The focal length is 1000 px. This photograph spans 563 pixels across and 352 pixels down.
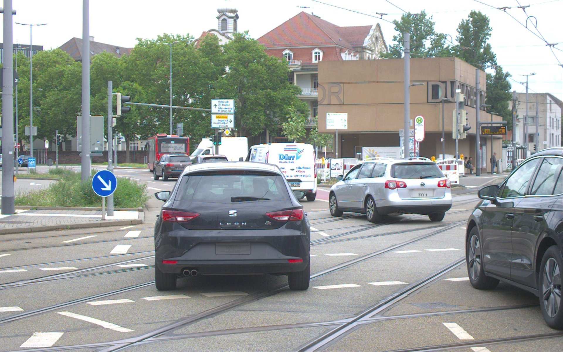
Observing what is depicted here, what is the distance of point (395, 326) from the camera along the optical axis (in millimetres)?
8973

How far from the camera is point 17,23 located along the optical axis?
86.1 feet

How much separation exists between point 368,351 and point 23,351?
2711 mm

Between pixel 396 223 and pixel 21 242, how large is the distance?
852cm

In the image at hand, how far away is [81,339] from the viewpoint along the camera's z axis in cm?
850

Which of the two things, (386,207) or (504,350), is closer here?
(504,350)

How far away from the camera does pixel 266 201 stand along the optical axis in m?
10.4

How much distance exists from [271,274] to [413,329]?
6.27ft

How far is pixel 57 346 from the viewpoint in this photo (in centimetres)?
807

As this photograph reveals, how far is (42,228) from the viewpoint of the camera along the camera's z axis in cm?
2012

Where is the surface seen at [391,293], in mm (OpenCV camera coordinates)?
(1228, 1328, 11089)

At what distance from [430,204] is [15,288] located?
1233cm

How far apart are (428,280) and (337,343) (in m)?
4.40

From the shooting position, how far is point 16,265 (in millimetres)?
13911

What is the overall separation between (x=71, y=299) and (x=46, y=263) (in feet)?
12.1

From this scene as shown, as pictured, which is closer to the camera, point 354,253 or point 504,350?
point 504,350

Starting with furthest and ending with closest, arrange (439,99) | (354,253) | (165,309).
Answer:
(439,99)
(354,253)
(165,309)

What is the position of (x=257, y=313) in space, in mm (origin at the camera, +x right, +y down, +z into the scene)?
(-219, 1371, 9848)

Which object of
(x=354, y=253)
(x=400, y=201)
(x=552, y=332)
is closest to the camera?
(x=552, y=332)

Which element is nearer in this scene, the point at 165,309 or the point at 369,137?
the point at 165,309

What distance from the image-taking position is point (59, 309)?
32.6 ft

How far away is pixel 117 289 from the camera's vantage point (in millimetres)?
11419

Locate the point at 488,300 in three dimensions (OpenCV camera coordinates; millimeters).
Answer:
(2226, 1354, 10713)
